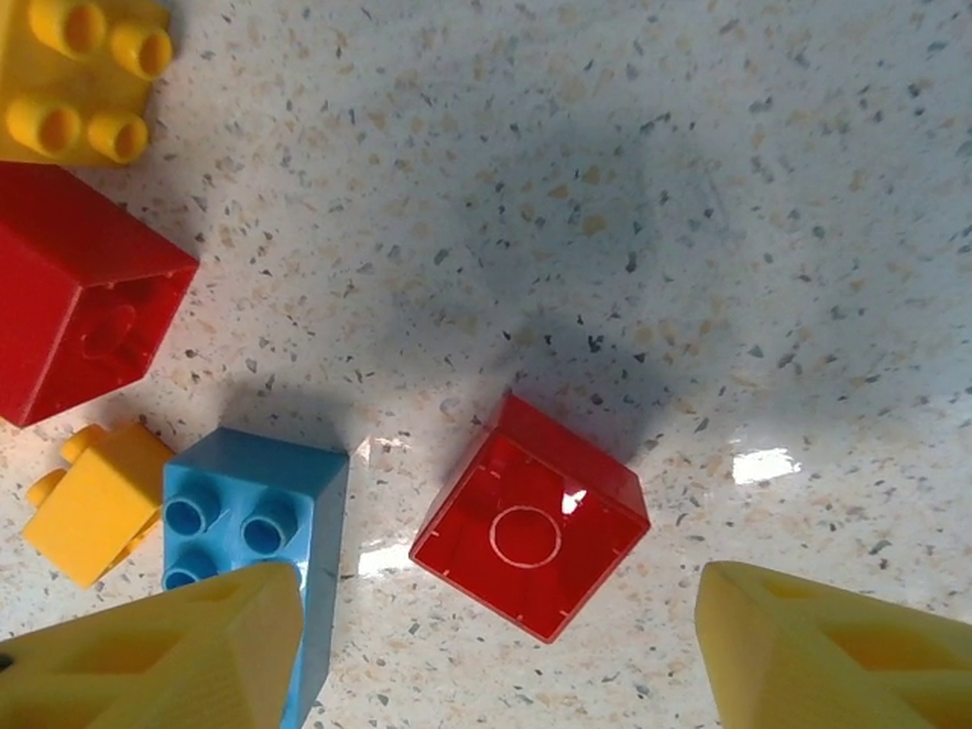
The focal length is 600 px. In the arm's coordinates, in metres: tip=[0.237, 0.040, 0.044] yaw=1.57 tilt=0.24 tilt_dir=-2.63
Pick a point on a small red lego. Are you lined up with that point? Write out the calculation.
Small red lego: pixel (541, 515)
Where the gripper would land: (506, 542)
Offset right in the image ≈ 0.006 m
Offset up in the image ≈ 0.005 m
Image right, in the arm's axes = (cos(yaw), sin(yaw)) = (cos(1.57), sin(1.57)) = (0.001, 1.000)
Image up, in the arm's axes = (-sin(yaw), cos(yaw)) = (-1.000, 0.001)
Move = offset right * image right + offset up * image up = 0.006 * (0.001, 1.000) + 0.005 * (-1.000, 0.001) = (-0.005, 0.006) m
Goal = tip + move = (0.237, 0.040) + (-0.005, 0.006) = (0.232, 0.046) m
Length of the move = sqrt((-0.005)^2 + 0.006^2) = 0.008 m
Lined up (within 0.02 m)? 0.008 < 0.02, so yes
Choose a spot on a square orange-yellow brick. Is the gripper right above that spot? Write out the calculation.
Square orange-yellow brick: pixel (99, 508)
Where the gripper would land: (506, 542)
Offset right in the image ≈ -0.088 m
Offset up in the image ≈ -0.002 m
Image right, in the arm's axes = (cos(yaw), sin(yaw)) = (cos(1.57), sin(1.57)) = (0.001, 1.000)
Image up, in the arm's axes = (-sin(yaw), cos(yaw)) = (-1.000, 0.001)
Move = offset right * image right + offset up * image up = -0.088 * (0.001, 1.000) + (-0.002) * (-1.000, 0.001) = (0.002, -0.088) m
Goal = tip + move = (0.237, 0.040) + (0.002, -0.088) = (0.239, -0.048) m
Length of the move = sqrt(0.002^2 + (-0.088)^2) = 0.088 m
Lined up (within 0.02 m)? 0.088 >= 0.02, so no
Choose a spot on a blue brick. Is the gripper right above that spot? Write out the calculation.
Blue brick: pixel (251, 500)
Where the gripper would land: (506, 542)
Offset right in the image ≈ -0.051 m
Offset up in the image ≈ 0.004 m
Image right, in the arm's axes = (cos(yaw), sin(yaw)) = (cos(1.57), sin(1.57)) = (0.001, 1.000)
Image up, in the arm's axes = (-sin(yaw), cos(yaw)) = (-1.000, 0.001)
Move = offset right * image right + offset up * image up = -0.051 * (0.001, 1.000) + 0.004 * (-1.000, 0.001) = (-0.004, -0.051) m
Goal = tip + move = (0.237, 0.040) + (-0.004, -0.051) = (0.233, -0.011) m
Length of the move = sqrt((-0.004)^2 + (-0.051)^2) = 0.051 m
Lined up (within 0.02 m)? 0.051 >= 0.02, so no
